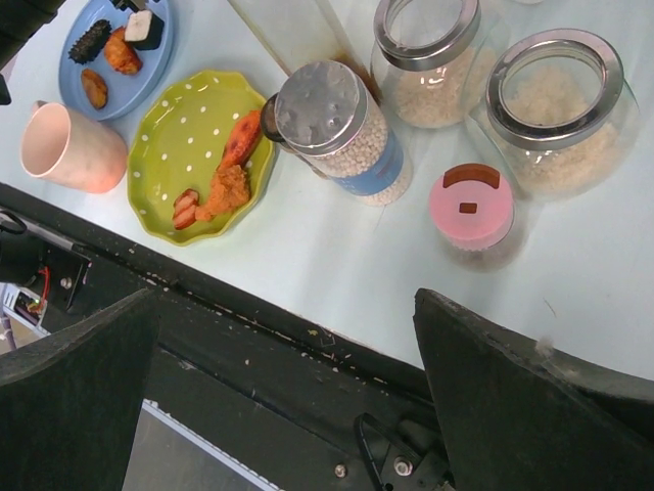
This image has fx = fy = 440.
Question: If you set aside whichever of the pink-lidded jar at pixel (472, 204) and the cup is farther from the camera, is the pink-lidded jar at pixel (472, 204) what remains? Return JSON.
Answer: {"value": "yes"}

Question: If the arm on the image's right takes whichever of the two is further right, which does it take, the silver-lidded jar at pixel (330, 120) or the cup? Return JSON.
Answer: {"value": "the silver-lidded jar"}

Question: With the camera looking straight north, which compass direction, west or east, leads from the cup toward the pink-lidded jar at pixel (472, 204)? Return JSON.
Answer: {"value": "east"}

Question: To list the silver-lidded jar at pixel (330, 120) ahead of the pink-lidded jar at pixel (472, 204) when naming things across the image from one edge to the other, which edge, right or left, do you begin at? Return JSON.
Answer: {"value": "left"}

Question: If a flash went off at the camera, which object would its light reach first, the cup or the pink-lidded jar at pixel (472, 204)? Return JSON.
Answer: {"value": "the pink-lidded jar"}

